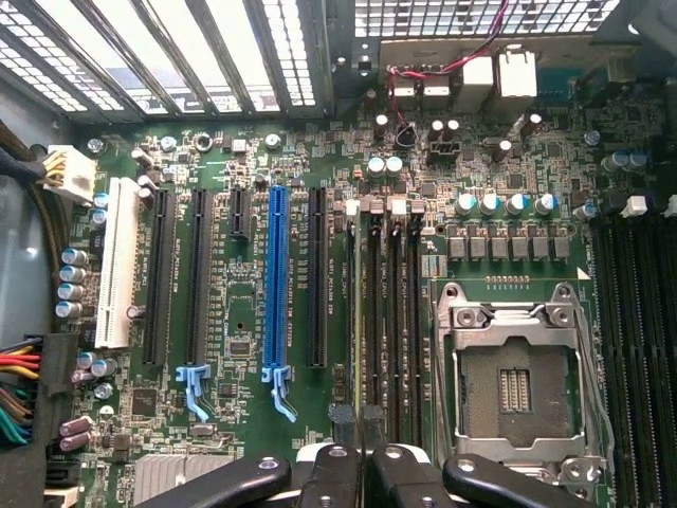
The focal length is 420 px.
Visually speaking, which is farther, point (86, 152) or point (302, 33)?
point (86, 152)

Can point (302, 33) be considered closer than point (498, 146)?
Yes

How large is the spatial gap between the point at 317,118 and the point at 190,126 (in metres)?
0.072

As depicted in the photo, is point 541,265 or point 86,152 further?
point 86,152

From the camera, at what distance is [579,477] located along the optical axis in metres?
0.190

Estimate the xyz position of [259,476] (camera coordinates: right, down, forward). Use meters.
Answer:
(-0.016, 0.044, 0.084)

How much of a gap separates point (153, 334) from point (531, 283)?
0.628ft

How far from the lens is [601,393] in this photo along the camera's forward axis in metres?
0.199

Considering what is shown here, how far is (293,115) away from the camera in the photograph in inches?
9.02

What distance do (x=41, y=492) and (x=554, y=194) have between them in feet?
0.924

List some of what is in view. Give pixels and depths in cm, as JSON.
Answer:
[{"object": "socket", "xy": [515, 387], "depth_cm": 20.0}]

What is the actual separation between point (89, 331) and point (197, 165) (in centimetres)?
10.4

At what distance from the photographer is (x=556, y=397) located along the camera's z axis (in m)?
0.199

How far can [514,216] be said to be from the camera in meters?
0.216

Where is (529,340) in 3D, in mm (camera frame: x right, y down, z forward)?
(92, 39, 199)

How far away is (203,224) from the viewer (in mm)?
218

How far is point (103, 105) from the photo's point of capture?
0.713 feet

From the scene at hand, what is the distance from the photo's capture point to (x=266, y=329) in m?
0.206
